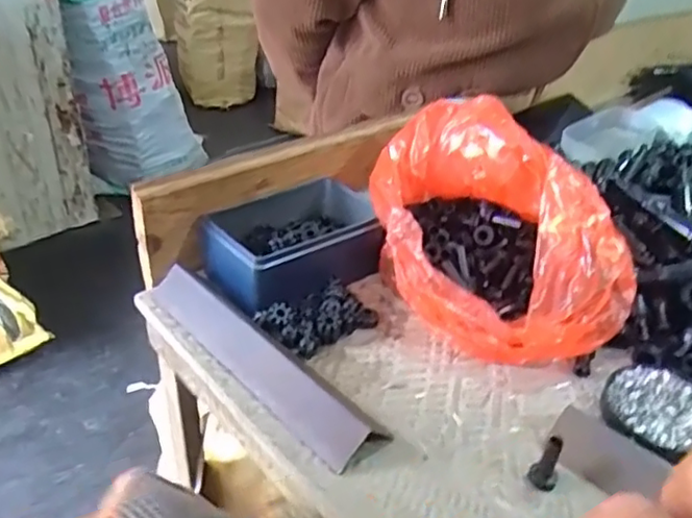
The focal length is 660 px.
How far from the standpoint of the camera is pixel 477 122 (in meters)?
0.60

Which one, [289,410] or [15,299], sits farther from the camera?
[15,299]

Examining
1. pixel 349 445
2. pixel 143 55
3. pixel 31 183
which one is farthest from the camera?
pixel 143 55

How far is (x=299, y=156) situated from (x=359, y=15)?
0.27 meters

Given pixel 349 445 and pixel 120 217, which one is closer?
pixel 349 445

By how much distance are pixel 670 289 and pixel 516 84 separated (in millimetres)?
336

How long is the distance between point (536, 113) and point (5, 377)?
1497mm

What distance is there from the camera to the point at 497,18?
72.5 centimetres

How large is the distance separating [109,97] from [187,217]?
85.76 inches

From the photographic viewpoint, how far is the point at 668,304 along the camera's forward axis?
0.55 m

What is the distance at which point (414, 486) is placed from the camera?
42.3 centimetres

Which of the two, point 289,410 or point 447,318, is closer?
point 289,410

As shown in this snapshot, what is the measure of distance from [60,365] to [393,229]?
144.4cm

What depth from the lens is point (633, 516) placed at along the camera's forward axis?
0.433 feet

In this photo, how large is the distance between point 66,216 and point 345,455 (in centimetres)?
223.8

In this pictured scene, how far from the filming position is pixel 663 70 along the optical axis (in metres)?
0.99

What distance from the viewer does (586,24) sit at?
0.74 metres

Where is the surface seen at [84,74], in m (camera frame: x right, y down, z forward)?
(-0.944, -0.667, 2.385)

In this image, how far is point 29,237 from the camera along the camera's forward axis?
7.800 feet

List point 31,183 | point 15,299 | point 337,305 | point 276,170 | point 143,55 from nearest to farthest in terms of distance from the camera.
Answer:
point 337,305, point 276,170, point 15,299, point 31,183, point 143,55

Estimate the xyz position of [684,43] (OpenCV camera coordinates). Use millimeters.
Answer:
(538, -343, 1040)

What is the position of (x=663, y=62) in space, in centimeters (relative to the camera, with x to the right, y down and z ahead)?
(48.2, -29.9, 99.4)

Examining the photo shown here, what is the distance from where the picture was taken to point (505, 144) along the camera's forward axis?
57.4 cm
